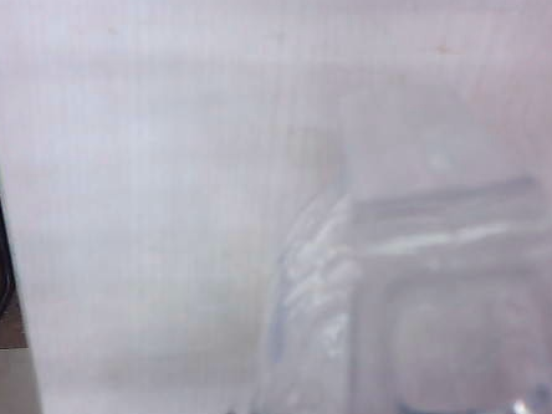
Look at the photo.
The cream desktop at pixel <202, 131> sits 16.3 cm from the camera.
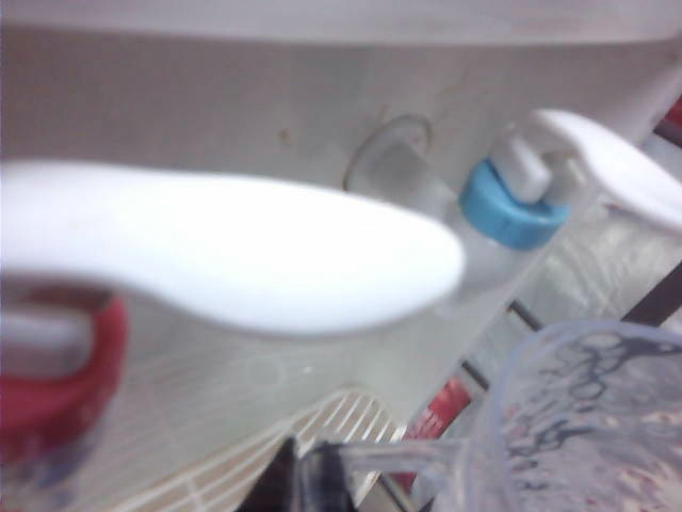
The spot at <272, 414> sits 24.3 cm from the camera.
